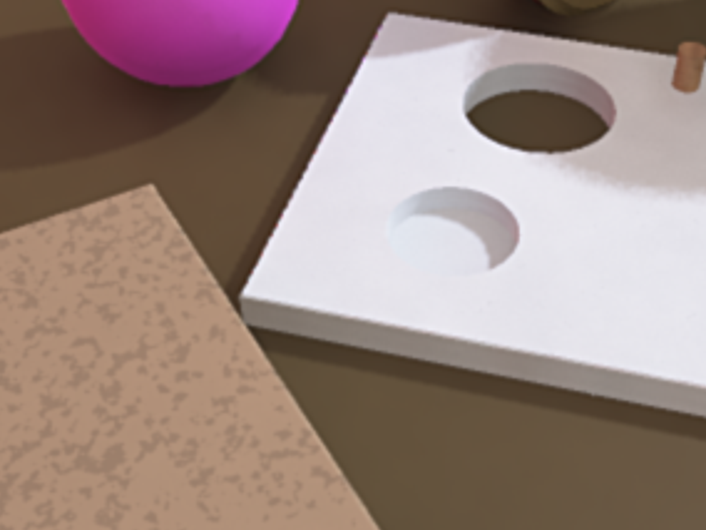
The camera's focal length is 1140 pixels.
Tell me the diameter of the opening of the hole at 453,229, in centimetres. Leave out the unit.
3.2
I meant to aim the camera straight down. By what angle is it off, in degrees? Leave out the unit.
46
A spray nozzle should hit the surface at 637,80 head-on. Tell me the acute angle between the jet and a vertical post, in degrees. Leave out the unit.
0
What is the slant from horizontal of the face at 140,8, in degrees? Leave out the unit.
80
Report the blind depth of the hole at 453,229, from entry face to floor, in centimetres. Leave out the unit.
0.7
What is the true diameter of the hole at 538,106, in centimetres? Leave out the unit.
4.2
